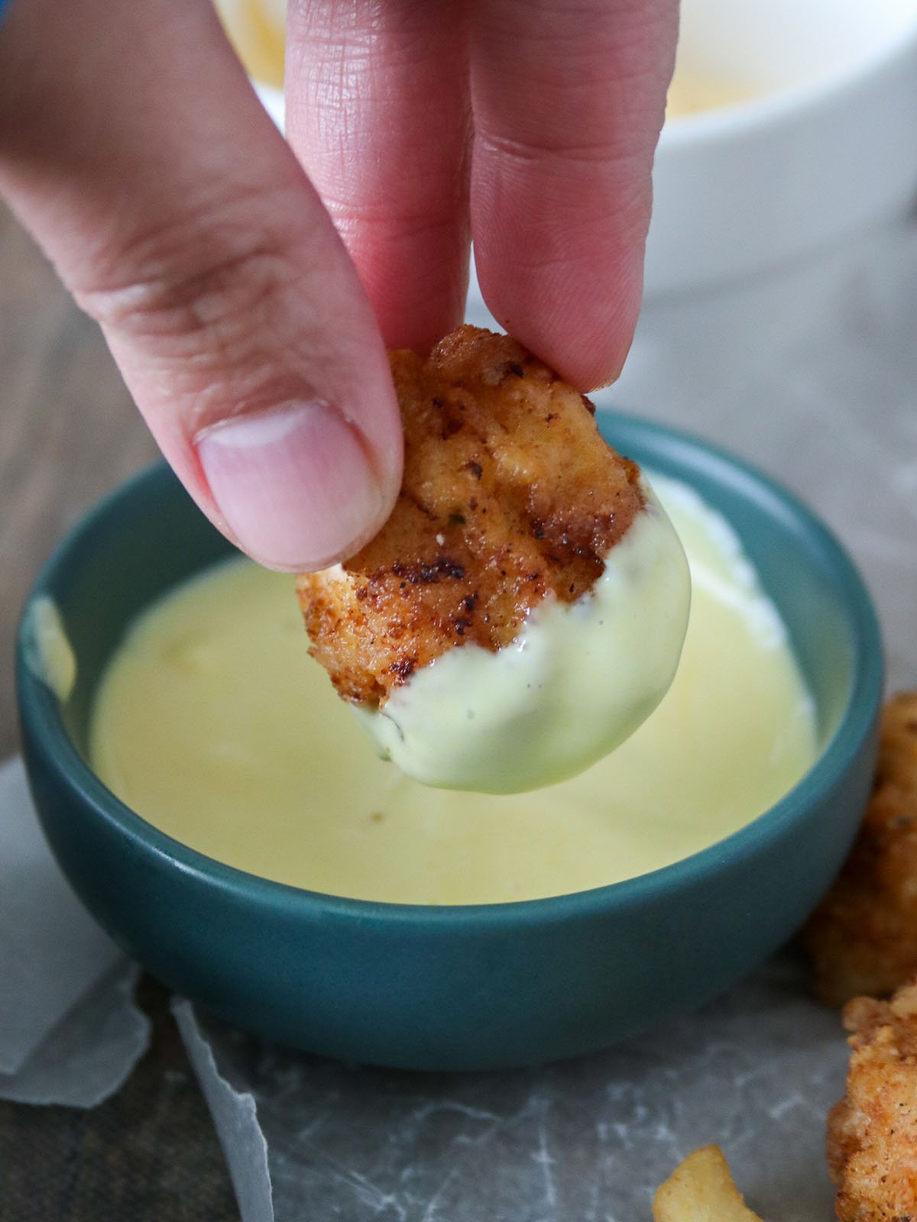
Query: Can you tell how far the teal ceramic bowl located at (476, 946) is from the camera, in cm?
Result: 21.4
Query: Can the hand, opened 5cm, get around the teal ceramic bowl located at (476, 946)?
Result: no
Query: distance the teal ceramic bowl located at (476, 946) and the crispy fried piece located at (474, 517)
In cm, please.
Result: 4.0
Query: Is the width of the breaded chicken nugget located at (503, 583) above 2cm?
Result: yes
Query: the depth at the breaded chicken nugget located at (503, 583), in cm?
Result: 21.2
